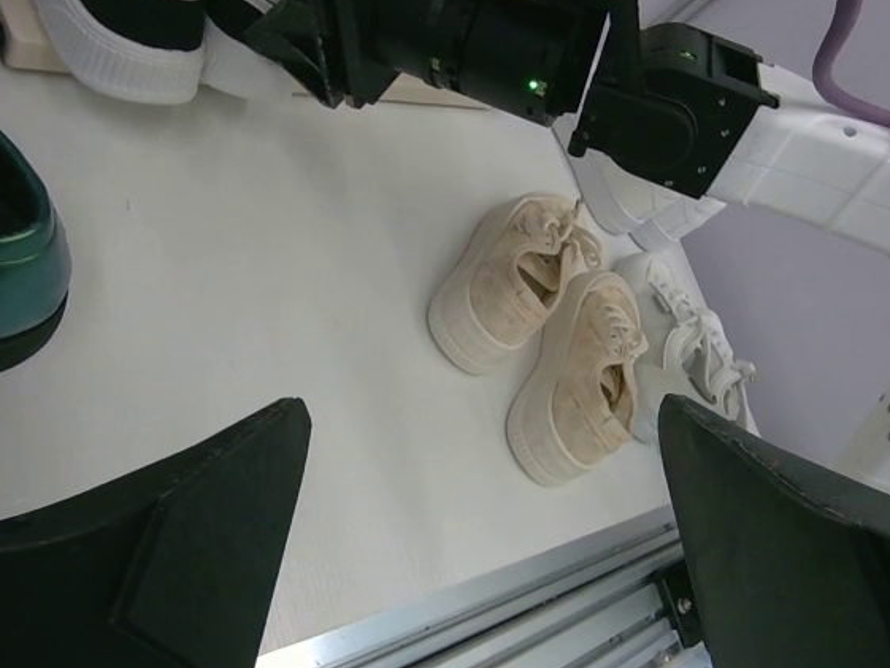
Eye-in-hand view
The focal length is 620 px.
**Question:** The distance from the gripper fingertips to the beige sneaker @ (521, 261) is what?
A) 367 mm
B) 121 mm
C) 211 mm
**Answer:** A

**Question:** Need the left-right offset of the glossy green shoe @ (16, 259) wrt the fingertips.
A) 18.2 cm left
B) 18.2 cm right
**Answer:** A

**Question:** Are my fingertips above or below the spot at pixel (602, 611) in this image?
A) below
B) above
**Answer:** B

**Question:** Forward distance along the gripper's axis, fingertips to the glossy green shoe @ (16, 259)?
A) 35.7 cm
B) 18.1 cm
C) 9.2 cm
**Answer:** C

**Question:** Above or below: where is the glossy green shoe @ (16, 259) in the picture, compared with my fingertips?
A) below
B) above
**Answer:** B

